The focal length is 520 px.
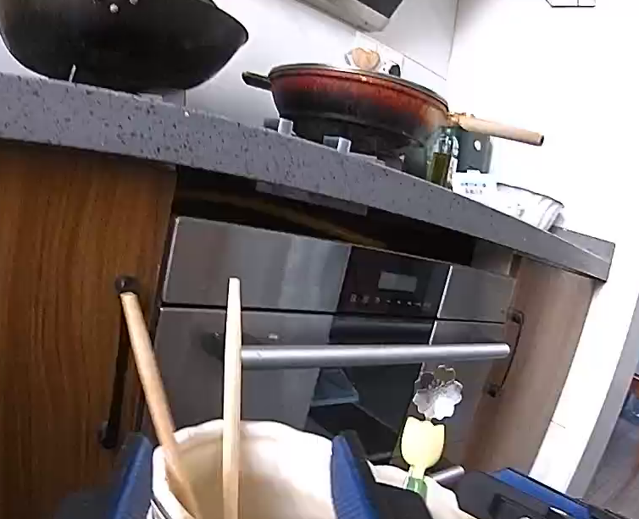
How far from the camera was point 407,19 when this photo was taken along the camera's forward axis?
4.346 ft

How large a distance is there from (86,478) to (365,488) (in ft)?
1.325

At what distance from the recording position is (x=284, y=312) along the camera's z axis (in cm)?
51.1

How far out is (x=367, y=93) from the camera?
0.793 m

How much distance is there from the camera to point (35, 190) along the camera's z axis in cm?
33.2

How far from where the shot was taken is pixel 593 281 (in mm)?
1107

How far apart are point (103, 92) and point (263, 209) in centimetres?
22.5

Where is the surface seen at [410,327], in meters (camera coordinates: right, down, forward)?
(0.117, 0.084, 0.654)

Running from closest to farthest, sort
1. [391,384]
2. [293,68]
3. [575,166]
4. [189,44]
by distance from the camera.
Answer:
[189,44] → [391,384] → [293,68] → [575,166]

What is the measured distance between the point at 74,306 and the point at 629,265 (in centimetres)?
113.3

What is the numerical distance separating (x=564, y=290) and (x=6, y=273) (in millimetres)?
987

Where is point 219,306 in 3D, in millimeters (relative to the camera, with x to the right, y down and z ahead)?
(-90, 42, 462)

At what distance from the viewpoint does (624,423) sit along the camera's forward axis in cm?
274.5

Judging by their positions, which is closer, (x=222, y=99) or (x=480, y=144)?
(x=222, y=99)

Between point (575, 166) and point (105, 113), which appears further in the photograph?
point (575, 166)

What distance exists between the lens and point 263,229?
50.0 centimetres

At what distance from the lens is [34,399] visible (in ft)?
1.183

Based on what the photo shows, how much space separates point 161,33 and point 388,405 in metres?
0.548

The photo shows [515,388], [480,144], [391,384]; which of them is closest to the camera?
[391,384]

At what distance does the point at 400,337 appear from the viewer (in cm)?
64.6

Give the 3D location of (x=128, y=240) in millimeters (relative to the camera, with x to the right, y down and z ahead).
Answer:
(-148, -17, 389)

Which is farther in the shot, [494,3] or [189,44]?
[494,3]

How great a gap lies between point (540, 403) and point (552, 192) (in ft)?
1.669
